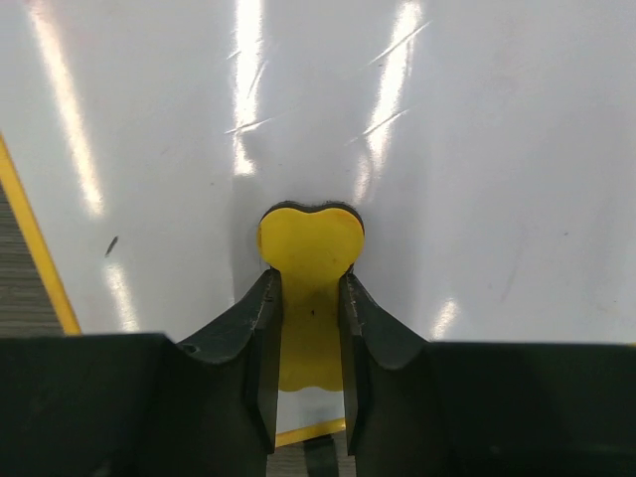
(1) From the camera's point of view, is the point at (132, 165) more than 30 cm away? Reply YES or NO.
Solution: NO.
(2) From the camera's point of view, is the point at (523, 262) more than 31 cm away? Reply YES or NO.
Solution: NO.
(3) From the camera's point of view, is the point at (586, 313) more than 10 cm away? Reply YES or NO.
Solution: YES.
